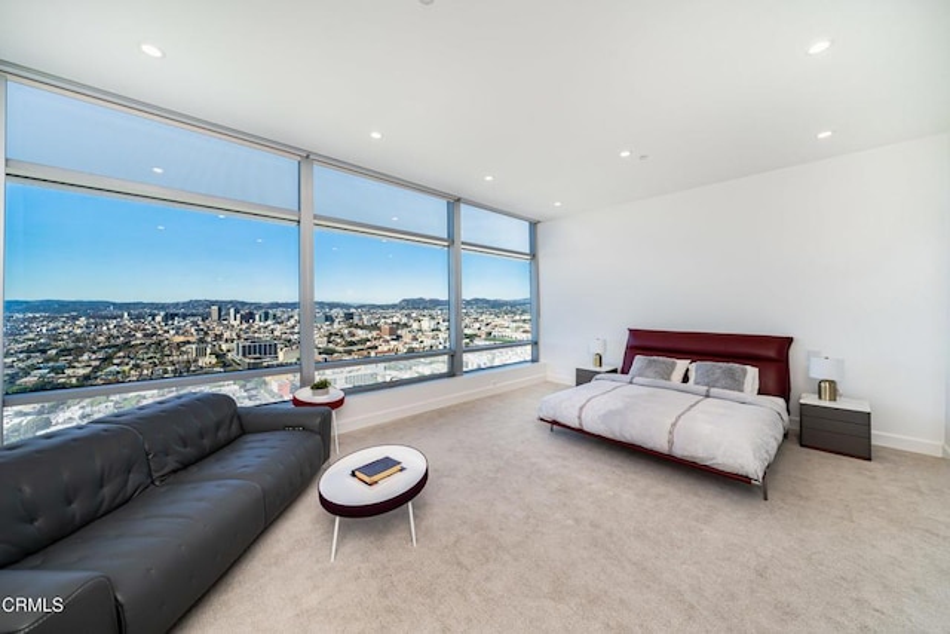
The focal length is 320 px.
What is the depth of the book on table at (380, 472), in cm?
218.6
